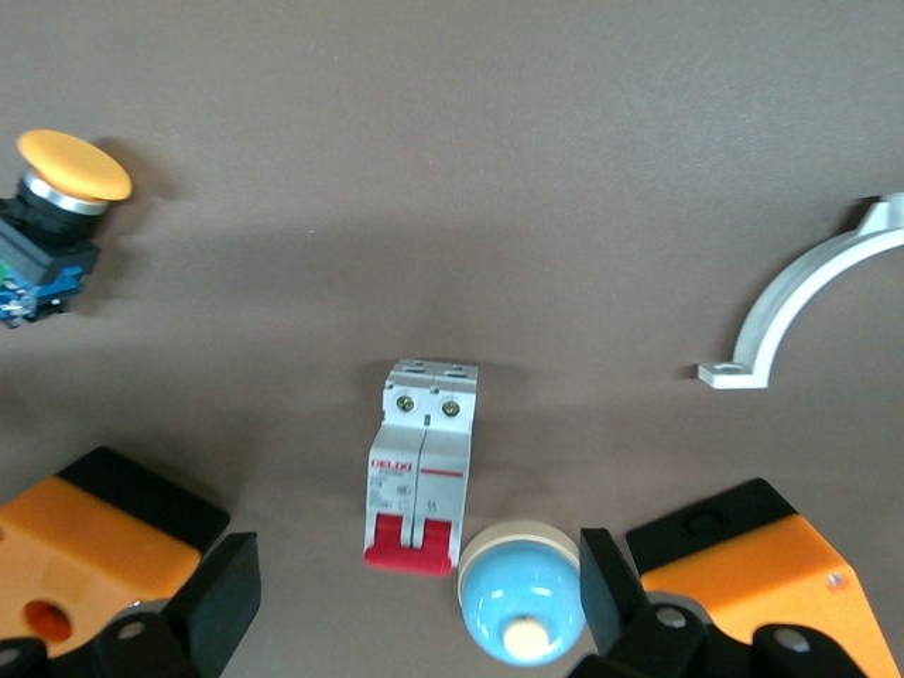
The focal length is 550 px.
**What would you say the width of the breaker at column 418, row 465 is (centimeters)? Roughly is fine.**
I'd estimate 4 cm.

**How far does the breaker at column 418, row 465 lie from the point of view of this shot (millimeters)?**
Looks like 194 mm.

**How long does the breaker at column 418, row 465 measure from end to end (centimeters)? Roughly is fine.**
About 9 cm.

